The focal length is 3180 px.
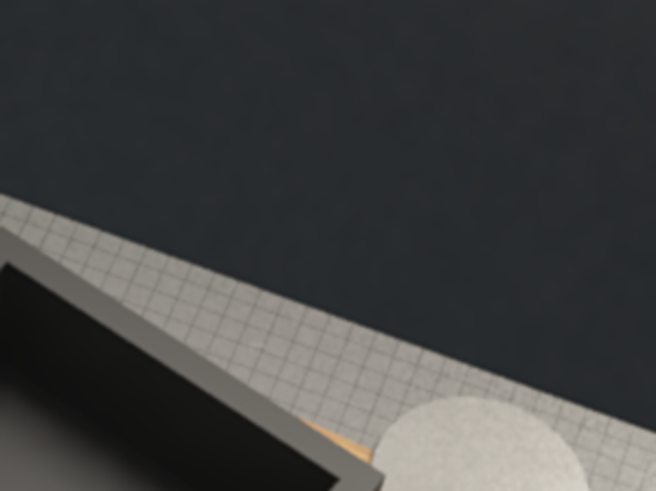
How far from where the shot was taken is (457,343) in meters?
1.914

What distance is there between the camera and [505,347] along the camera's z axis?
1902 millimetres

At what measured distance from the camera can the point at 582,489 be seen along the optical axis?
1419mm

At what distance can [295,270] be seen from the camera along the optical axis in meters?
1.911
